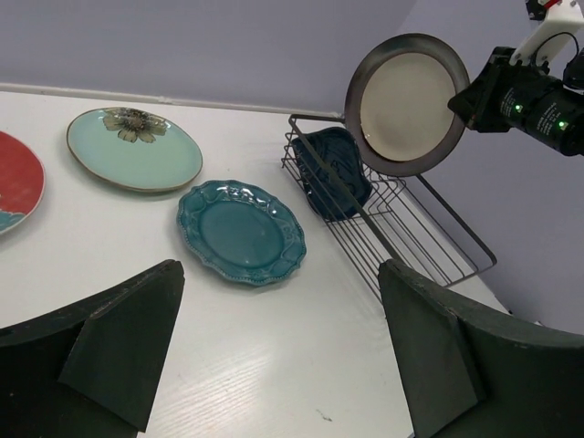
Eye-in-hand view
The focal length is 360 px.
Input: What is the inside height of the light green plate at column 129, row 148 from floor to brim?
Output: 12 millimeters.
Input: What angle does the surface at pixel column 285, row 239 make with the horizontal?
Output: 24°.
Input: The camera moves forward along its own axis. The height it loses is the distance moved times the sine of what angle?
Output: 39°.
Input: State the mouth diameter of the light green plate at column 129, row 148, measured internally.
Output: 179 millimeters.
